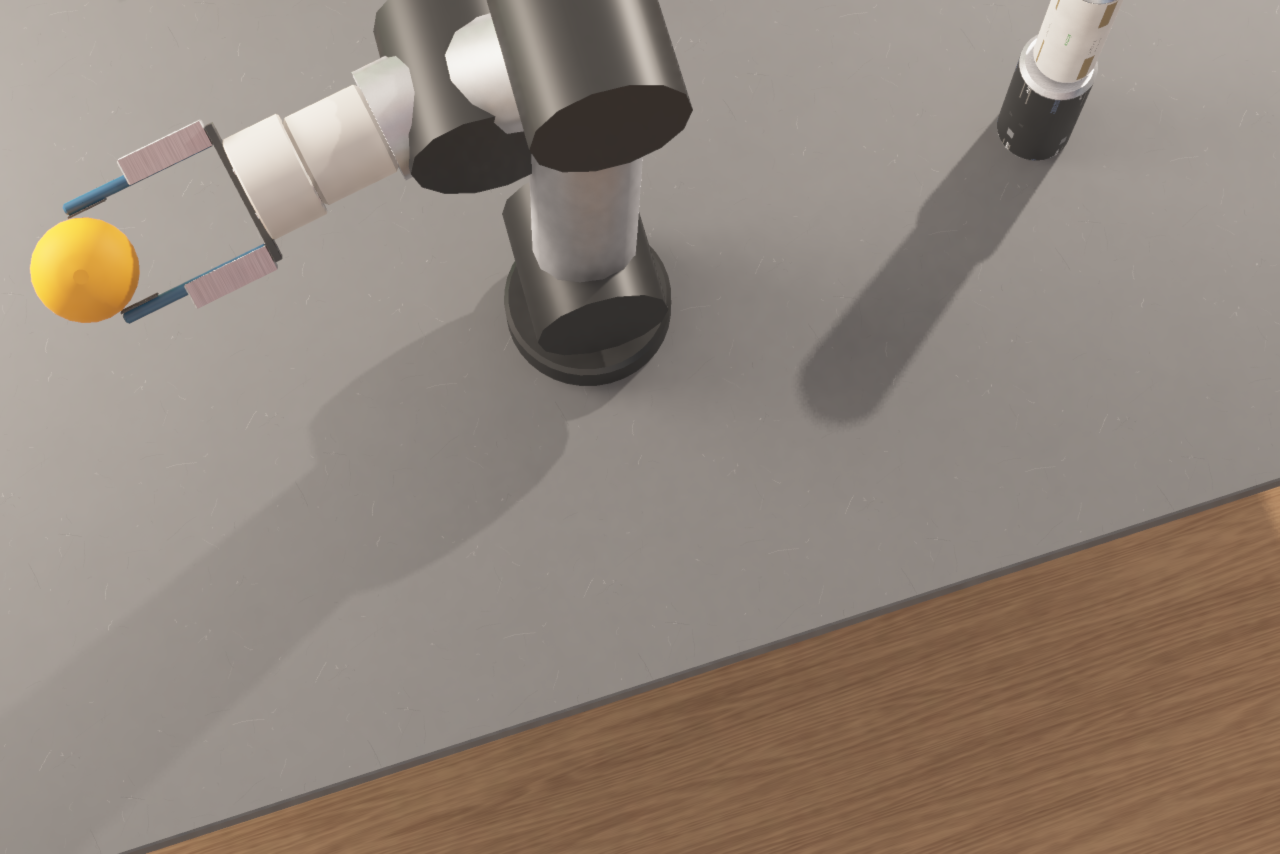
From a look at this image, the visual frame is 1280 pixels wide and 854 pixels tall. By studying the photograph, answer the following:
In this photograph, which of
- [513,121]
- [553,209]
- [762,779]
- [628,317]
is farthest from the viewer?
[762,779]

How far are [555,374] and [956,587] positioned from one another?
384 millimetres

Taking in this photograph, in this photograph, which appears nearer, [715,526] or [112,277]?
[112,277]

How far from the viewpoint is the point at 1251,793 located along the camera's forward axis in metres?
2.438

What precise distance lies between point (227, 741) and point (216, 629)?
0.094m

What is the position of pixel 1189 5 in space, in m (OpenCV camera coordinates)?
(0.507, -0.389, 1.780)

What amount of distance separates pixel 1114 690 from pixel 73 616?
4.610 feet

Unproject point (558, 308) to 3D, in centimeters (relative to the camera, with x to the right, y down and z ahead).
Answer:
(-6.4, -9.4, 152.6)

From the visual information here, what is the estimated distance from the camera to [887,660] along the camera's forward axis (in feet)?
8.190

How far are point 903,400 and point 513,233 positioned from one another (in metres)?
0.366

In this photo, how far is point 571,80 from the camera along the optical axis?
1.208 m

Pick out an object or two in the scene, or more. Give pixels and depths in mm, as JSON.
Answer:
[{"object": "can", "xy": [1040, 109], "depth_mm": 1640}]

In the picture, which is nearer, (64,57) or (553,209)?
(553,209)

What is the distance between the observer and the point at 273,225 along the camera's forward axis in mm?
1350

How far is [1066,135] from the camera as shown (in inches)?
66.74

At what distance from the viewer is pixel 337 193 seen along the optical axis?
53.60 inches

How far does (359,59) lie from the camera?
5.802 ft

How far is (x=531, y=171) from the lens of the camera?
1.405 metres
